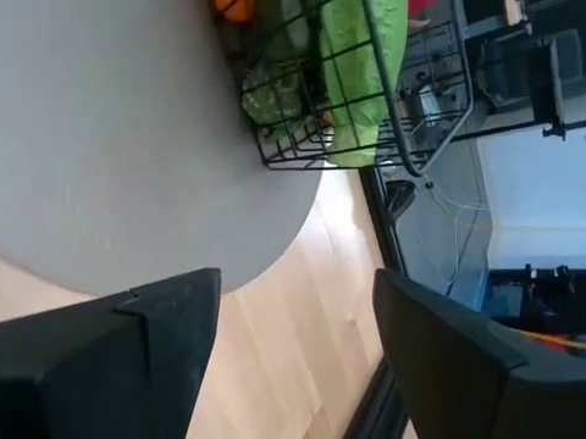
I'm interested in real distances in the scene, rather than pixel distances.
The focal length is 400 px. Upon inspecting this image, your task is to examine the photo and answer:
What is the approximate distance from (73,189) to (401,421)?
1.371ft

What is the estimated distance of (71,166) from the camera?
0.635ft

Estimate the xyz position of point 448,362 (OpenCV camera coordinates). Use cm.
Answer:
(2.8, 2.6, 7.4)

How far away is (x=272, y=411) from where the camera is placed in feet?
1.001

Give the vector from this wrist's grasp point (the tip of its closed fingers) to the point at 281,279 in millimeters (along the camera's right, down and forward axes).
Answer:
(-13, 32, 221)

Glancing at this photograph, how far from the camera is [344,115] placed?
283 millimetres

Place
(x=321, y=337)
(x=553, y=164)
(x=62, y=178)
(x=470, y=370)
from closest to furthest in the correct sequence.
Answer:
(x=470, y=370), (x=62, y=178), (x=321, y=337), (x=553, y=164)

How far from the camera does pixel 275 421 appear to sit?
0.307m

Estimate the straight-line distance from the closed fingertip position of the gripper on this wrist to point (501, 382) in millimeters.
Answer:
57

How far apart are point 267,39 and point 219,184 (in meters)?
0.113

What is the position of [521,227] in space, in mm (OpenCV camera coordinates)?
(1861, 65, 3340)

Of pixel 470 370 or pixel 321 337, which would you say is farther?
pixel 321 337

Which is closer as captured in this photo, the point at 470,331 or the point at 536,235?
the point at 470,331

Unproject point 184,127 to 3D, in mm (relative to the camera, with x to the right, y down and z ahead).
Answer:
(-72, -61, 258)

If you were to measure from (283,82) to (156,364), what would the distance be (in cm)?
26.1

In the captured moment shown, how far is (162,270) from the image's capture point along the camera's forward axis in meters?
0.235

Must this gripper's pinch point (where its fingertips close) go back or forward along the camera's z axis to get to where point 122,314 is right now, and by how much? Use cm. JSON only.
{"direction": "back", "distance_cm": 4.9}

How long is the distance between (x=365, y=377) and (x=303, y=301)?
14.5 cm

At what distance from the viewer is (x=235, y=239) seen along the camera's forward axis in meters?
0.289

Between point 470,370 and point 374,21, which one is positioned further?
point 374,21

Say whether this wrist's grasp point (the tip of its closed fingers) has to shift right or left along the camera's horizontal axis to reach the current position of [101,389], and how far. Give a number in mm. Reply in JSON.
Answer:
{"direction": "left", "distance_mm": 26}

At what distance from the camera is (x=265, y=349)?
30.6cm

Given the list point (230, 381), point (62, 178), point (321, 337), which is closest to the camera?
point (62, 178)

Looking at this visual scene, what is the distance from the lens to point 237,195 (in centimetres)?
29.5

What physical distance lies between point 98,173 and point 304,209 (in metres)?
0.201

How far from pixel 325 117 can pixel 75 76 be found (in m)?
0.177

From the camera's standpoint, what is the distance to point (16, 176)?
173 millimetres
